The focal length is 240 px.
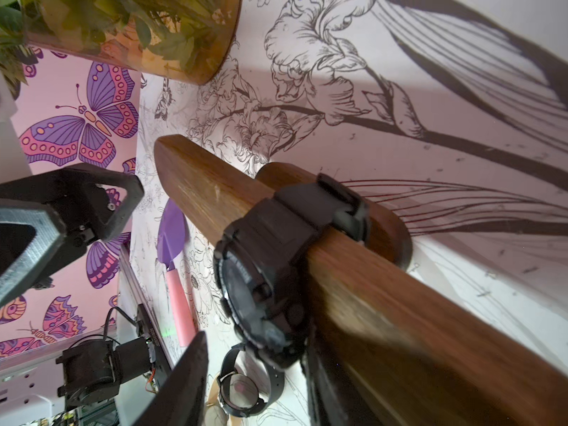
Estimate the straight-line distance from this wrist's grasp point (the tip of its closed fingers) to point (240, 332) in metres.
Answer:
0.009

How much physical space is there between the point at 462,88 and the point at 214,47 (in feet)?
0.75

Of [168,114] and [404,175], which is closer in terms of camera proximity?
[404,175]

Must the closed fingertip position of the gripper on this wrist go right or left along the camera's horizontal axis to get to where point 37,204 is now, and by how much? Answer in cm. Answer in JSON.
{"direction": "left", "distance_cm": 12.1}

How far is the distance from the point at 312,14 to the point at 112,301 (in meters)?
0.85

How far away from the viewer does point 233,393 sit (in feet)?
0.81

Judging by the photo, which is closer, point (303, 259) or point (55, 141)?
point (303, 259)

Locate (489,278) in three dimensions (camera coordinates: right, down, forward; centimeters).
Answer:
(9.7, 2.9, 12.9)

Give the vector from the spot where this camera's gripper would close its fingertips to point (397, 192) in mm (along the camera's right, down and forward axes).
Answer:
(77, -61, 57)

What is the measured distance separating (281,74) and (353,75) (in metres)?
0.07

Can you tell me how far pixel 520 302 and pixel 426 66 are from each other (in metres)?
0.12

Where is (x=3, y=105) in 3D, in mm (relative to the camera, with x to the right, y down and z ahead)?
(-196, -70, 144)

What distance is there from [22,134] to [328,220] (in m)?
0.64

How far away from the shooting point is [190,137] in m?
0.32

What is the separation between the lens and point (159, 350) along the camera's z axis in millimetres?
442

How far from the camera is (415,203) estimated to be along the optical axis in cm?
14.6

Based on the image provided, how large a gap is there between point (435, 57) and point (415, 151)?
1.78 inches

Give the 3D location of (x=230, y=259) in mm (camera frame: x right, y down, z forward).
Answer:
(-22, 17, 93)

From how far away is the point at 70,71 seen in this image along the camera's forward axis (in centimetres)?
43.1

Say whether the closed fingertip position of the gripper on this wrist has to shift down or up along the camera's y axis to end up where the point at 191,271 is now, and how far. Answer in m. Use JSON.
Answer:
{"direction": "down", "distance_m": 0.032}

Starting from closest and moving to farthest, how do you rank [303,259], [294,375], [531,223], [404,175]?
1. [303,259]
2. [531,223]
3. [404,175]
4. [294,375]

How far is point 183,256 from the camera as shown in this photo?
362mm

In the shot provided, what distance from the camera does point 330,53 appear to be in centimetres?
17.5

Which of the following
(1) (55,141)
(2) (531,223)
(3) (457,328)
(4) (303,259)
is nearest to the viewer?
(3) (457,328)

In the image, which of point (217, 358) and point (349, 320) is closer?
point (349, 320)

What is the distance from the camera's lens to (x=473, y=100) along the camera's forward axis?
0.13 meters

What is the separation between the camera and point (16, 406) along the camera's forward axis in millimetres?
296
